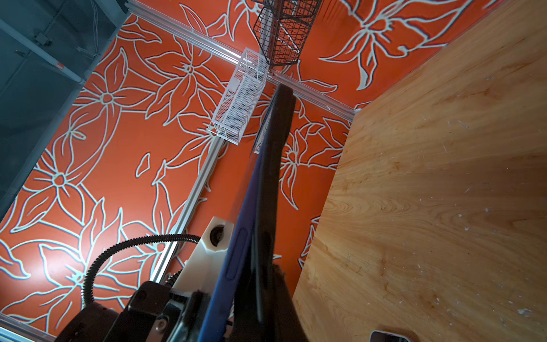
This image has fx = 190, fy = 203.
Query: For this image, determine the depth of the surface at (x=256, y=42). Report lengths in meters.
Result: 0.644 metres
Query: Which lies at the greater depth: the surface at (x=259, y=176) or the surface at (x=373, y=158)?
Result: the surface at (x=373, y=158)
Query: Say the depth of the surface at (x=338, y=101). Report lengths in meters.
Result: 0.744 metres
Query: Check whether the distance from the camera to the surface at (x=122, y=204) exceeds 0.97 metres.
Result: no
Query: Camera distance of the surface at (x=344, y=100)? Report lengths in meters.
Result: 0.722 metres
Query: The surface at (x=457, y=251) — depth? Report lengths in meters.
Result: 0.228 metres
